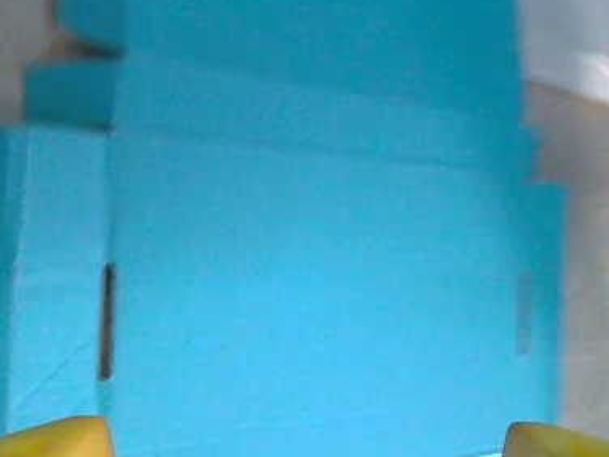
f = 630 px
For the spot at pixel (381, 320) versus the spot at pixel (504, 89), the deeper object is the spot at pixel (504, 89).
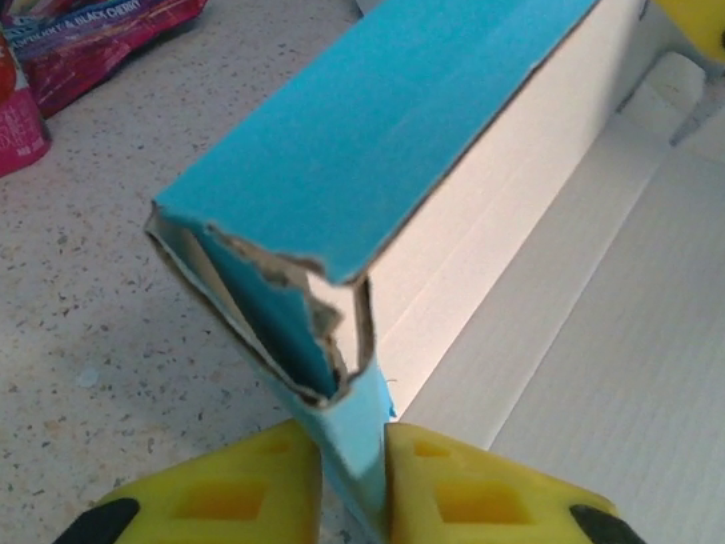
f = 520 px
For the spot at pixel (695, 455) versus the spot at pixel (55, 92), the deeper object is the spot at pixel (55, 92).
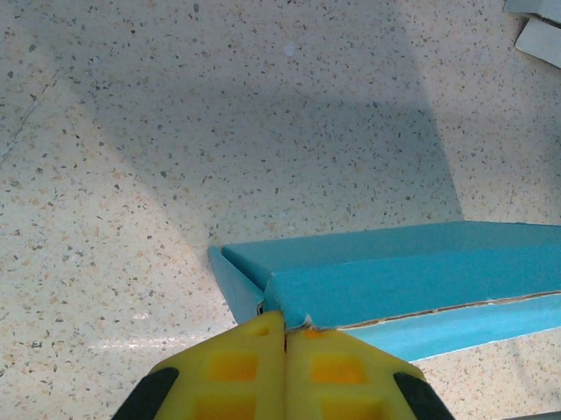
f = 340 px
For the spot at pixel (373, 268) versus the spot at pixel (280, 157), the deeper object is the spot at pixel (280, 157).
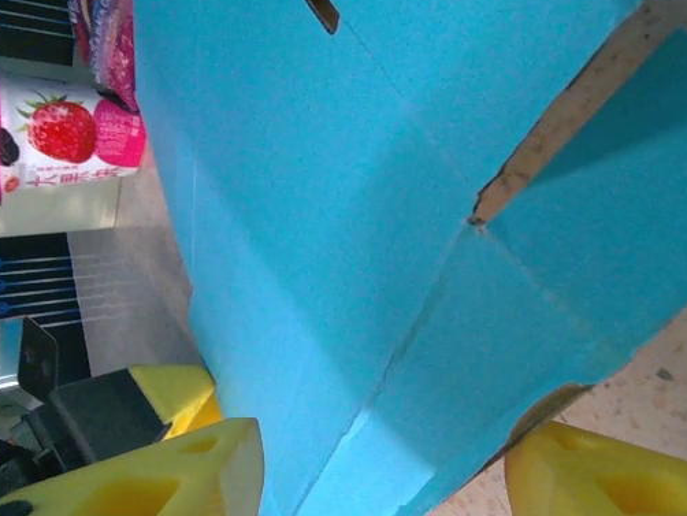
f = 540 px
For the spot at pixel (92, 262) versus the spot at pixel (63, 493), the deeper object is the spot at pixel (92, 262).
